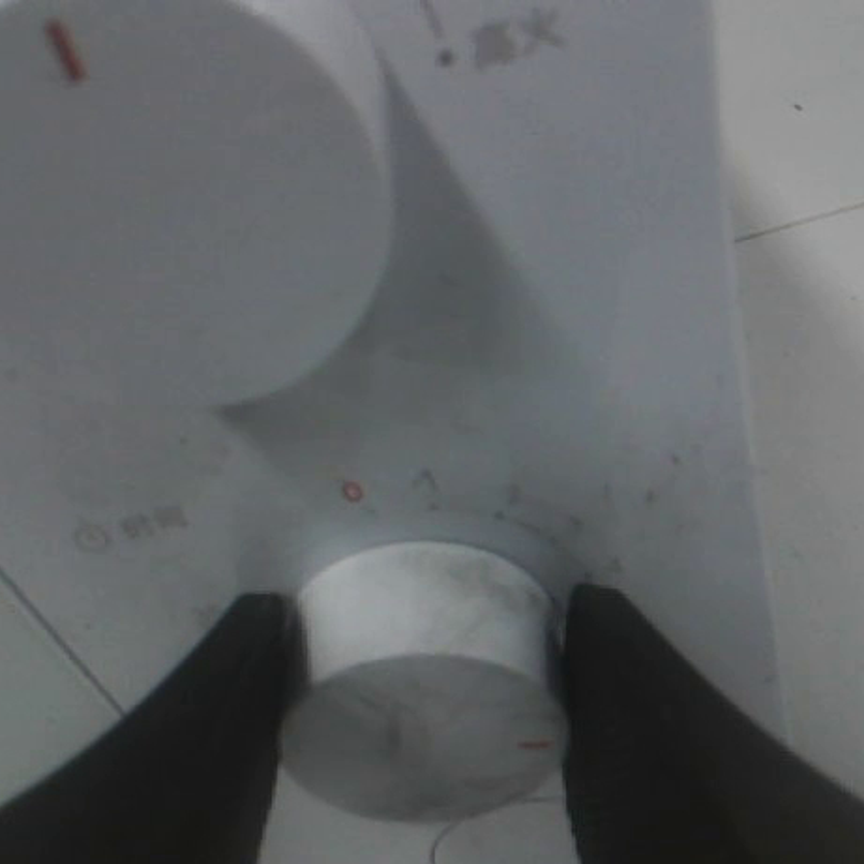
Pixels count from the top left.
Fingertips to the round button located at x=150, y=182, what's the distance? Give it in cm. Just the number.
Answer:
7.2
